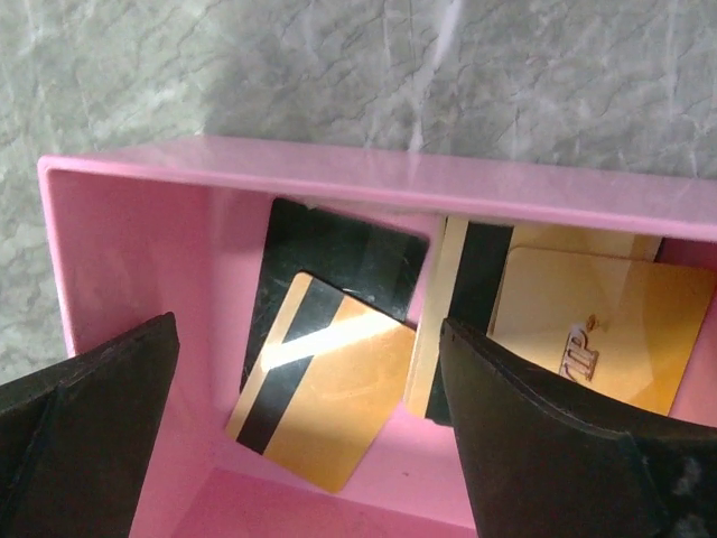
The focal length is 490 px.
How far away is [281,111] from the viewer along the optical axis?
0.522ft

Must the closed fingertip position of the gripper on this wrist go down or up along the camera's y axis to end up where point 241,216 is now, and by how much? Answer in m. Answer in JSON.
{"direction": "up", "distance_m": 0.036}

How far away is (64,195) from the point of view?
10.3cm

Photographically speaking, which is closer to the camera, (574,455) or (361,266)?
(574,455)

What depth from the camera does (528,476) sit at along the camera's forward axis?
0.09 metres

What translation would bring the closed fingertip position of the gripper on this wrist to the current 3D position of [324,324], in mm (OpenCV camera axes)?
(4, 2, 28)

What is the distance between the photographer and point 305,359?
18.3 centimetres

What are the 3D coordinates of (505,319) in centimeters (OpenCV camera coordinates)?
(4.5, 1.6, 15.3)

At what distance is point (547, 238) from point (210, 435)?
15.4cm

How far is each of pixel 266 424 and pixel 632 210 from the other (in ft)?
0.52

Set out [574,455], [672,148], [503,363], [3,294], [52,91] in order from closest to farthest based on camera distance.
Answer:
[574,455], [503,363], [672,148], [52,91], [3,294]

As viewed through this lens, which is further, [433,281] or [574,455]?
[433,281]

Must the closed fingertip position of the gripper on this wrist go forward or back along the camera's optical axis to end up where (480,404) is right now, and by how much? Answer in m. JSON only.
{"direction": "back", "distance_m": 0.036}

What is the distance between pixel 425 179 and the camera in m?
0.10

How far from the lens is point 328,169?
0.11 meters

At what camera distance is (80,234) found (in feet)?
0.36

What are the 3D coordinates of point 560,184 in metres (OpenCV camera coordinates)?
(0.044, -0.019, 0.110)

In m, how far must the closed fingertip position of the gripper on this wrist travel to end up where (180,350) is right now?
0.05

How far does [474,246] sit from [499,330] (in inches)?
1.10

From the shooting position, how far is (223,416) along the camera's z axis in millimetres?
202

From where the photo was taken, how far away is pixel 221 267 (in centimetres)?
17.8

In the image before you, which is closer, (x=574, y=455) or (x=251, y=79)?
(x=574, y=455)

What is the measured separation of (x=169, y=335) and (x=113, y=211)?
0.04 meters

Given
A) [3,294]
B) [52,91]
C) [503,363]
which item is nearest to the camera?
[503,363]

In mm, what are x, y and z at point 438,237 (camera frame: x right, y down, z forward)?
(25, -10, 157)

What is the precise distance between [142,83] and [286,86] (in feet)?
0.17

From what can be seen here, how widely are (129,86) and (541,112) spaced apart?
137 mm
